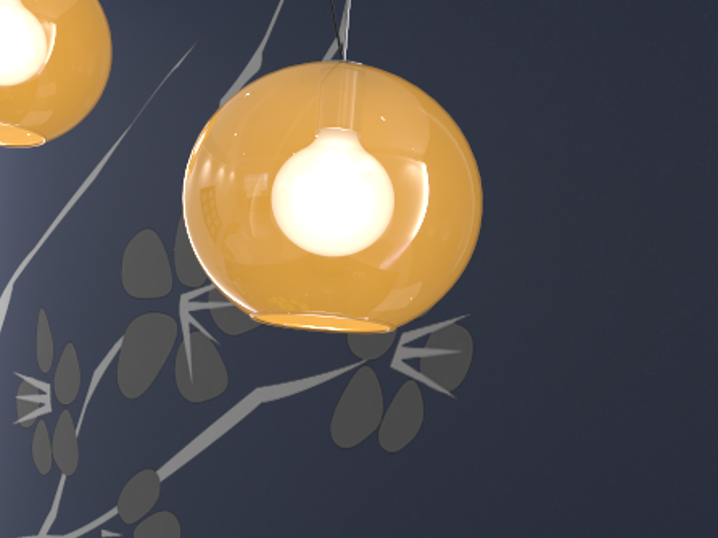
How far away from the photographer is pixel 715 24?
10.5 feet

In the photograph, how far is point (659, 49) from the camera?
3.30 meters

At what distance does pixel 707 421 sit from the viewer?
3043mm

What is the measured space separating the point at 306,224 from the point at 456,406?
6.75 feet

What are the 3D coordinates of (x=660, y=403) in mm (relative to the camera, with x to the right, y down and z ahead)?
(664, 296, 3134)

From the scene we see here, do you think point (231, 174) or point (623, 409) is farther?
point (623, 409)

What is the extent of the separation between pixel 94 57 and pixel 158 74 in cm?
243

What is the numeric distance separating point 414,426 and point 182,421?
0.97 meters

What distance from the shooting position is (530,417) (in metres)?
3.38

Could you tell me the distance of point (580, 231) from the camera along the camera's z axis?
3371 millimetres

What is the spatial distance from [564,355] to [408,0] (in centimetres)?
113

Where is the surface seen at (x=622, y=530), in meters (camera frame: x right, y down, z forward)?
(0.59, 0.58, 3.15)

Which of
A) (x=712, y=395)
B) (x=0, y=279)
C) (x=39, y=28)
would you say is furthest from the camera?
(x=0, y=279)

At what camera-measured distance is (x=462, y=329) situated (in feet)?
11.7

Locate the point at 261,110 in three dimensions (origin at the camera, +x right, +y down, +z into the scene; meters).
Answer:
(-0.11, -0.17, 1.60)

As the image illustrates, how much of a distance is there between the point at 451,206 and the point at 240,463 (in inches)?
103

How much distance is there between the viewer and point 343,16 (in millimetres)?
4092

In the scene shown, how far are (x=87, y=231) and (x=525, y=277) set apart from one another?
193 cm

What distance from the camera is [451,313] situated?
3.62 meters

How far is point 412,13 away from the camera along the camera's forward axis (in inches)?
153

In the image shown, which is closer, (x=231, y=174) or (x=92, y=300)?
(x=231, y=174)

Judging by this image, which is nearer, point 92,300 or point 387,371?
point 387,371

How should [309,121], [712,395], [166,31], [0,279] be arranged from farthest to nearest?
1. [0,279]
2. [166,31]
3. [712,395]
4. [309,121]
